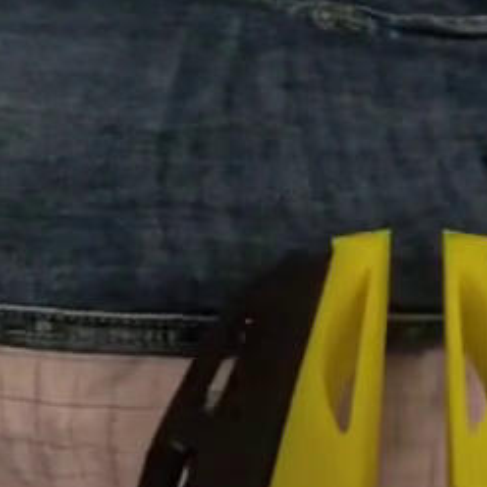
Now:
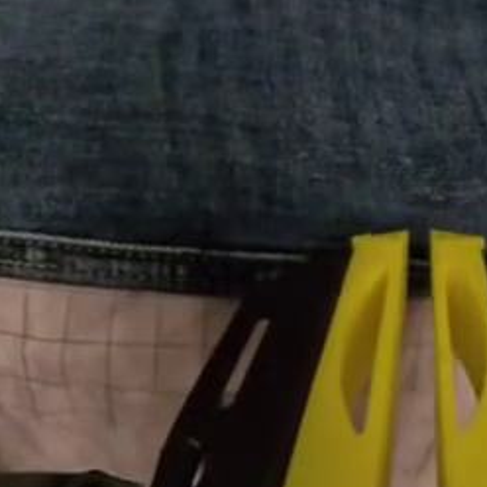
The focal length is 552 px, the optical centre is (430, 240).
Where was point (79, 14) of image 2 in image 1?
[85, 120]
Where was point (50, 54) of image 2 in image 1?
[59, 154]
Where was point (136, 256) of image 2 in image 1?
[133, 326]
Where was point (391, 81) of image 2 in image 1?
[365, 161]
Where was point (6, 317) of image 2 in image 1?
[20, 384]
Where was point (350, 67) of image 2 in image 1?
[326, 152]
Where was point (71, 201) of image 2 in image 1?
[77, 279]
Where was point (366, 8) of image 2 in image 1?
[340, 98]
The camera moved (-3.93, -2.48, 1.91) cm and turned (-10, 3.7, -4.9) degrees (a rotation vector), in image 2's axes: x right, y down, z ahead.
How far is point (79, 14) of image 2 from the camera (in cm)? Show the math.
In image 1: (85, 120)
Lens distortion: too large to triangulate
Depth ≈ 30.5 cm
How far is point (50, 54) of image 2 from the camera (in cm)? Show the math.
In image 1: (59, 154)
Lens distortion: too large to triangulate
Depth ≈ 28.6 cm
